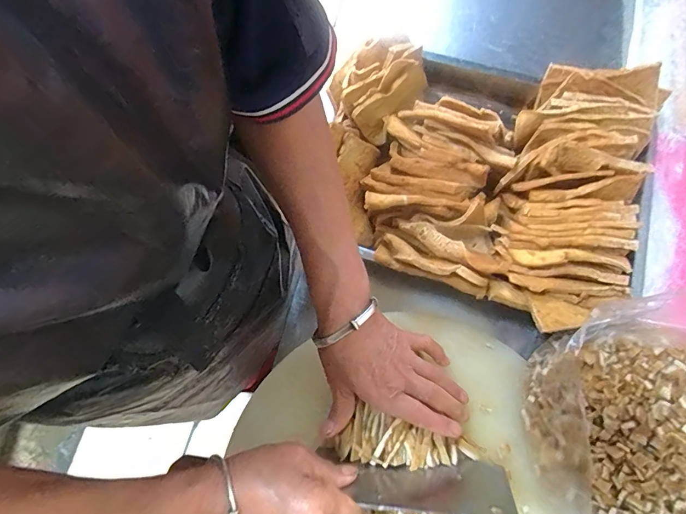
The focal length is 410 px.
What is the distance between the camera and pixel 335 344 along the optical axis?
360mm

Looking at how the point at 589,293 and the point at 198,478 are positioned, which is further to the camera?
the point at 589,293

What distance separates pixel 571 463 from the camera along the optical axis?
1.201 ft

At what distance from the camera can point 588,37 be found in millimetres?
649

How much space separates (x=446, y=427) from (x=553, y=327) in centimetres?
14.1

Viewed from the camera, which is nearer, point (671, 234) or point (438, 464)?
point (438, 464)

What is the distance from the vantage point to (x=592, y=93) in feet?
1.486

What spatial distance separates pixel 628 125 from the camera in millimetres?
442

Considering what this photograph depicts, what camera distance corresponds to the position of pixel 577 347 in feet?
1.173

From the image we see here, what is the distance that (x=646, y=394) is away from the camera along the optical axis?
34.4 centimetres

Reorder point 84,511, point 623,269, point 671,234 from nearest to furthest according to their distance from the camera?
1. point 84,511
2. point 623,269
3. point 671,234

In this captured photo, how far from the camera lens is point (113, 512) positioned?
26.8 centimetres

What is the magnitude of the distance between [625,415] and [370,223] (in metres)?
0.318

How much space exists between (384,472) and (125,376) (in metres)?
0.234

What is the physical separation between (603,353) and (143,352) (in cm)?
40.3

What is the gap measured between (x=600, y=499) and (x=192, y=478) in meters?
0.342

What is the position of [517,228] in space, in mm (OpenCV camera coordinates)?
(191, -31, 436)

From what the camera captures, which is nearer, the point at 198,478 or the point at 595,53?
the point at 198,478

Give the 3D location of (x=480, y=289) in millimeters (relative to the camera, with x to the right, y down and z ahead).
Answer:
(140, 32, 405)

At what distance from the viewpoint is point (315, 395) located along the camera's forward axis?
46.9 centimetres

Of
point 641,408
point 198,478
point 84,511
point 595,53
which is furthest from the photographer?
point 595,53

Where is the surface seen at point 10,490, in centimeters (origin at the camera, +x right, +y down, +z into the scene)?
(-19.8, 14.0, 25.9)

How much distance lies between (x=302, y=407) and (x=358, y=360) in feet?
0.481
